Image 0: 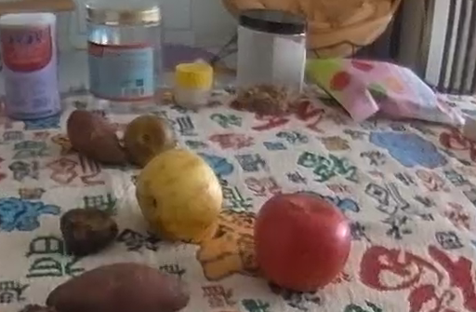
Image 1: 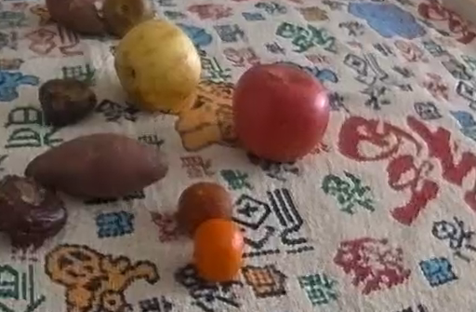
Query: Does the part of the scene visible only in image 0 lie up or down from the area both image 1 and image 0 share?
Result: up
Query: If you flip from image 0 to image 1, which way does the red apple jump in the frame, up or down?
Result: up
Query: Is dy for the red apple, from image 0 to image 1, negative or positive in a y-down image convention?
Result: negative
